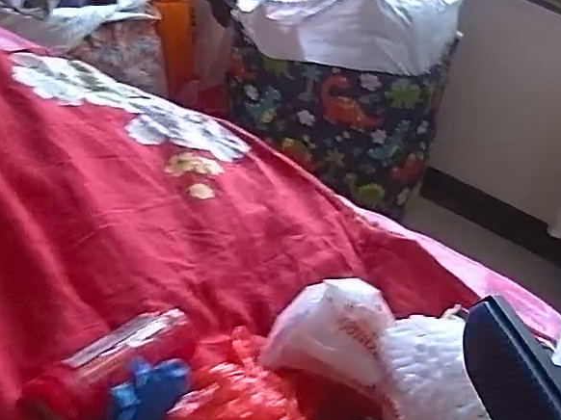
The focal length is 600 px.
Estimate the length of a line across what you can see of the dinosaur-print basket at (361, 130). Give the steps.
Physical size ≈ 49.9 cm
Edge pixels: (229, 97), (435, 131)
Size in pixels = √((435 - 229)² + (131 - 97)²) = 209 px
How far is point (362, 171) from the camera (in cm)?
129.8
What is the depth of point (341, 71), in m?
1.21
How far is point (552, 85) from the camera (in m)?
1.37
